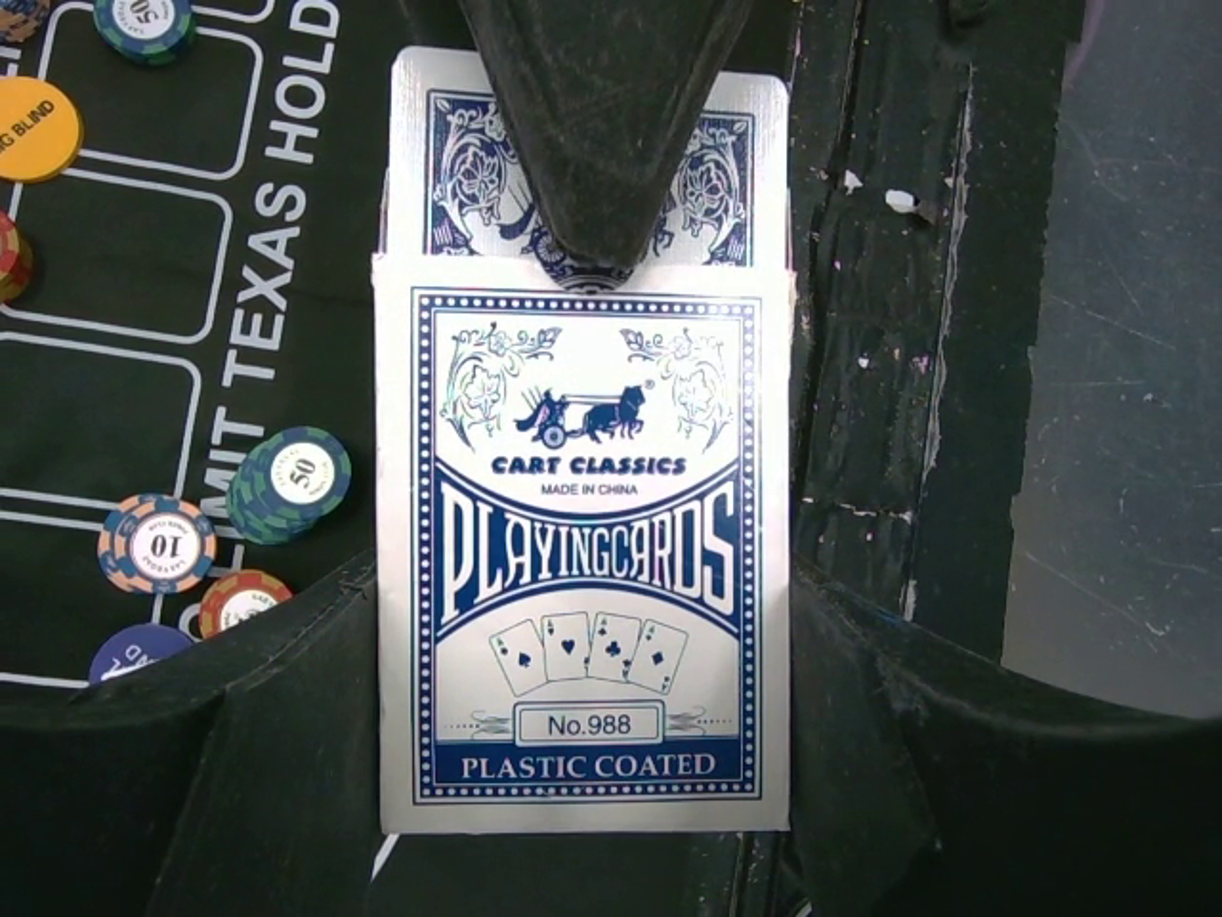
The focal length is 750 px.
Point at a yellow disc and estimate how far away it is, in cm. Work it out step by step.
Position in the image: (41, 119)
Opposite edges: (42, 81), (42, 180)
Apparent size = 180 − 81 = 99 px
Actual size ≈ 4.5 cm
Distance from the camera = focal length × actual size ÷ apparent size = 750 × 4.5 ÷ 99 = 34.1 cm
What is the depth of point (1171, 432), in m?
0.409
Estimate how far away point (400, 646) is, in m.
0.108
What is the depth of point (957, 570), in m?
0.385
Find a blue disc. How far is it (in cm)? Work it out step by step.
Position in the image: (142, 644)
Opposite edges: (89, 665), (178, 630)
Apparent size = √((178 − 89)² + (665 − 630)²) = 96 px
Actual size ≈ 4.0 cm
Distance from the camera = focal length × actual size ÷ apparent size = 750 × 4.0 ÷ 96 = 31.2 cm
